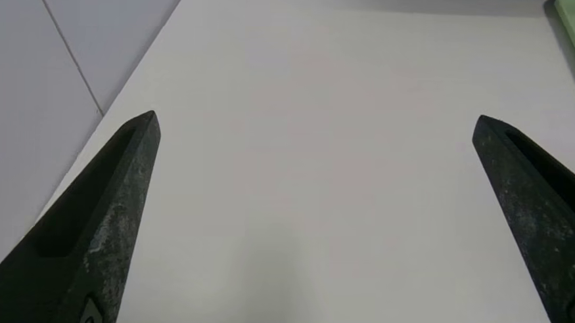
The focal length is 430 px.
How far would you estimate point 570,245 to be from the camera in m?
0.081

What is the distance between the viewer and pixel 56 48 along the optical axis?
0.307 meters

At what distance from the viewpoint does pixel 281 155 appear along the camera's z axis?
1.098 feet

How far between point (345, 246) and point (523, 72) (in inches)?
9.68

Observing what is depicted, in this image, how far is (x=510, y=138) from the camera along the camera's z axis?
0.107 meters

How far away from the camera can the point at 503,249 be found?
27.2 centimetres

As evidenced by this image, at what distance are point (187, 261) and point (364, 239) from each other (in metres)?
0.117

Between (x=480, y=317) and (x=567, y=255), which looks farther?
(x=480, y=317)

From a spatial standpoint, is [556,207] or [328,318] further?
[328,318]

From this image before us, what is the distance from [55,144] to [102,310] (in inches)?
11.01

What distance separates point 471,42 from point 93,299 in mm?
428

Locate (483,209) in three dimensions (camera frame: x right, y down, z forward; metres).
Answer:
(0.134, 0.033, 0.292)

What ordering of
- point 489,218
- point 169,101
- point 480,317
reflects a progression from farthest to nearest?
point 169,101 > point 489,218 > point 480,317

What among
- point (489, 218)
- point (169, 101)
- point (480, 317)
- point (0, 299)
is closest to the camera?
point (0, 299)

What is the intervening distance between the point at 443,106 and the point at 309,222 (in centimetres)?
16.1

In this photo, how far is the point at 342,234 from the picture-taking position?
0.940 ft

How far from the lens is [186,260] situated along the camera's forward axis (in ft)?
0.922

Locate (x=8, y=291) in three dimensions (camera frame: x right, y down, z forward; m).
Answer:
(-0.044, 0.020, 0.067)

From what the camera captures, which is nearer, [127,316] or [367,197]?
[127,316]

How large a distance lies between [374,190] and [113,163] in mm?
236

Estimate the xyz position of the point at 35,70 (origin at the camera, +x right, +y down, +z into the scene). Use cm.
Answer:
(-17.5, -6.3, 28.9)

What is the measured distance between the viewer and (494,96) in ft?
1.192

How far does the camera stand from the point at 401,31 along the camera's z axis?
435 millimetres
